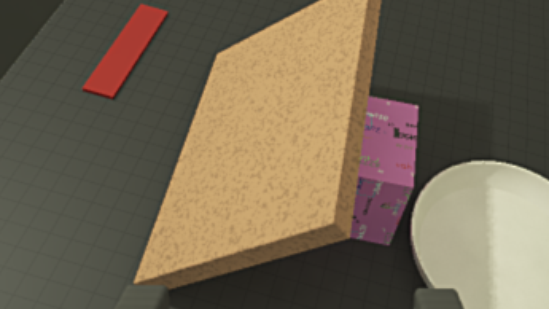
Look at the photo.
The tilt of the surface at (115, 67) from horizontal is 0°.
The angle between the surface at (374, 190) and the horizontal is 90°.
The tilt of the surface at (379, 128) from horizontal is 0°.
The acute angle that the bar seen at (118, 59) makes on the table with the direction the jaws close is 76°.
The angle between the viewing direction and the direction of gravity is 37°.
